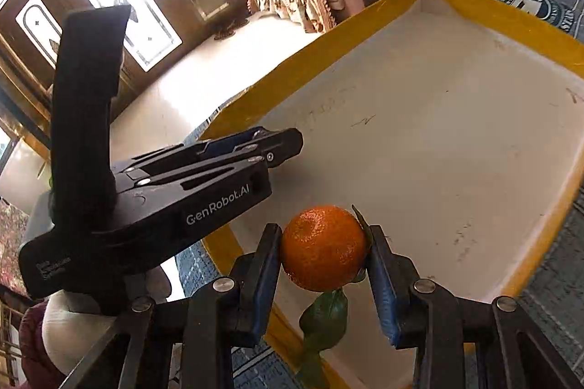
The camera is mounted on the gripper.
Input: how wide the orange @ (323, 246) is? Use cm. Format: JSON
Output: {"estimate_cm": 3.4}
